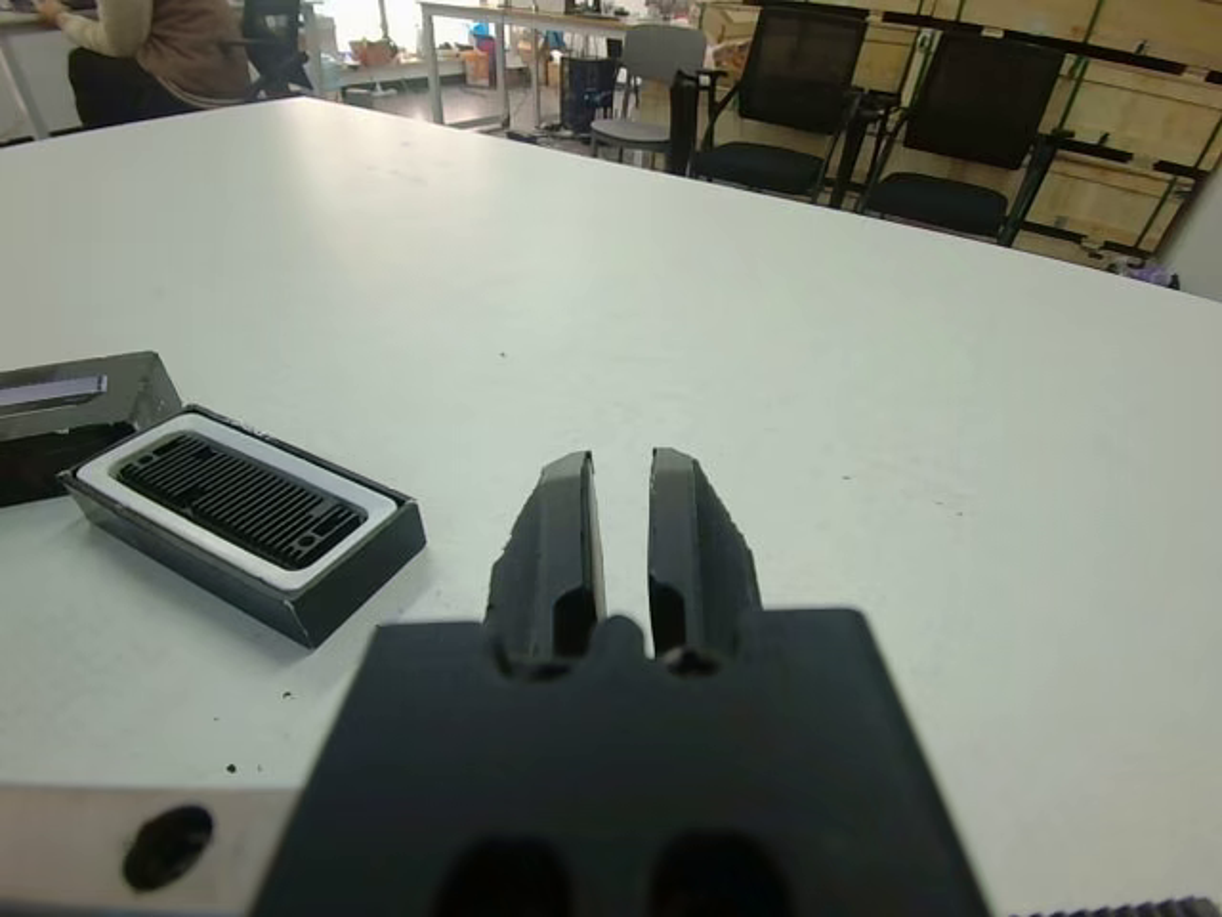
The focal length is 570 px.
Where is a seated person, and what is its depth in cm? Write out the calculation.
Pixel: (163, 39)
Endpoints: (67, 65), (240, 35)
Apparent size = √((240 − 67)² + (65 − 35)²) = 176 px
Actual size ≈ 54.1 cm
Depth = focal length × actual size ÷ apparent size = 570 × 54.1 ÷ 176 = 175.2 cm
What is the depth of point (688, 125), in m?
2.249
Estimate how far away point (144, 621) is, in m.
0.167
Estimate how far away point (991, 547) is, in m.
0.219
